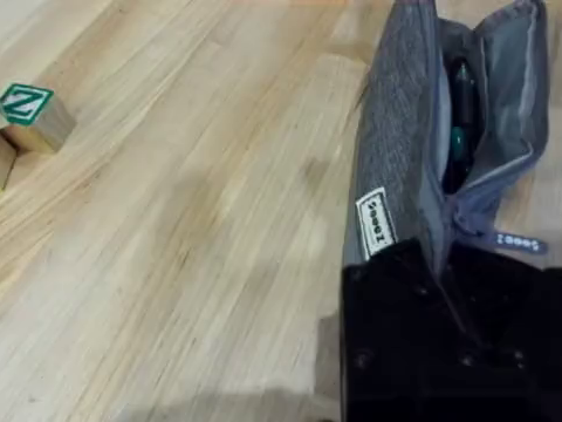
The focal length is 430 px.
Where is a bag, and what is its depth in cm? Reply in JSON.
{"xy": [406, 209], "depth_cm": 20.6}
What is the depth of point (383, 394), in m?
0.104
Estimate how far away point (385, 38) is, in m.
0.257
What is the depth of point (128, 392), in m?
0.222
